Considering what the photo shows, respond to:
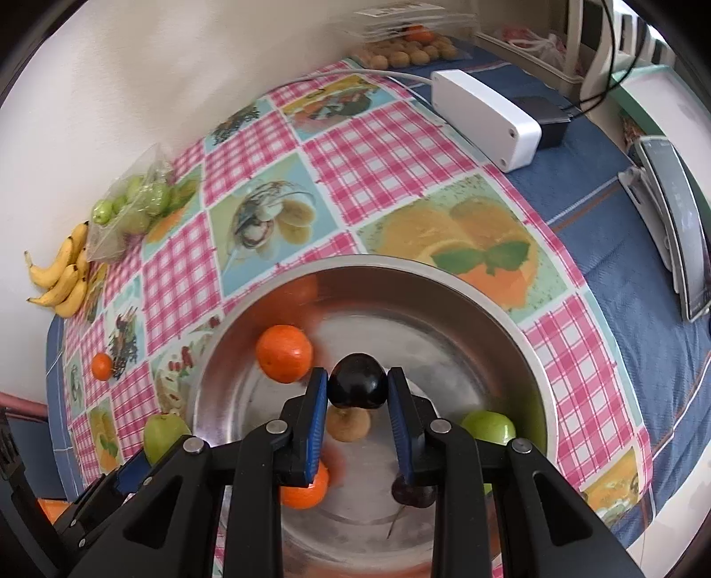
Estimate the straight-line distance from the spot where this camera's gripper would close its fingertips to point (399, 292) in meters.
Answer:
0.058

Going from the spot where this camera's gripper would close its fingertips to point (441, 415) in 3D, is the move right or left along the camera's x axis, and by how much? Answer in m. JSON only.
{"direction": "right", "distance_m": 0.052}

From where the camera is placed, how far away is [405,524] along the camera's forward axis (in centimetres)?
13.3

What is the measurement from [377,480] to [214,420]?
0.121 meters

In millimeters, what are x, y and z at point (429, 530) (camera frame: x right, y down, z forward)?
(49, 145, 127)

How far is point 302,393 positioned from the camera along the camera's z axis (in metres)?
0.176

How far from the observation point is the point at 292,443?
7.3 cm

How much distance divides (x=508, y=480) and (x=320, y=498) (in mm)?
117

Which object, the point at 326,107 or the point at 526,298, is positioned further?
the point at 326,107

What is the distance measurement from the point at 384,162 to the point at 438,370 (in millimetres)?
172

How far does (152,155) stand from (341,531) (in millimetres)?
523

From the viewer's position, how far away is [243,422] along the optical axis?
178 mm

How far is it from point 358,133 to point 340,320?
18.4 centimetres

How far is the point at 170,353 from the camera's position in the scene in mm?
218

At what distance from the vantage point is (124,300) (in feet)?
0.877

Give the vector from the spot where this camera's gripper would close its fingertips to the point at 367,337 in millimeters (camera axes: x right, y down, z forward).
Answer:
(7, -16, 43)

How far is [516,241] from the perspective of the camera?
163 mm

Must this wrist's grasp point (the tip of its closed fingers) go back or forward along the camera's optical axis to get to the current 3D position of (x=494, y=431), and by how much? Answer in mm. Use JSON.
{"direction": "back", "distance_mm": 19}

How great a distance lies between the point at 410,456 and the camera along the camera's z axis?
0.068m

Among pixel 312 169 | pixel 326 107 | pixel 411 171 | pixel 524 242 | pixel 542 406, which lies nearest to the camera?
pixel 542 406

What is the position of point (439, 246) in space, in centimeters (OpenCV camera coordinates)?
(5.9, -4.1, 17.8)

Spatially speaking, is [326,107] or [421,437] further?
[326,107]

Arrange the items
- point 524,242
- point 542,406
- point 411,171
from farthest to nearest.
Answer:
point 411,171 → point 524,242 → point 542,406

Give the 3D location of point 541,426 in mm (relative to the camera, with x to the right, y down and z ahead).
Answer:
(96, 62, 106)

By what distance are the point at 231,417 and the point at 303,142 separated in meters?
0.263

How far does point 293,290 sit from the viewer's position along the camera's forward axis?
168 millimetres

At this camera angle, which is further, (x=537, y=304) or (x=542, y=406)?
(x=537, y=304)
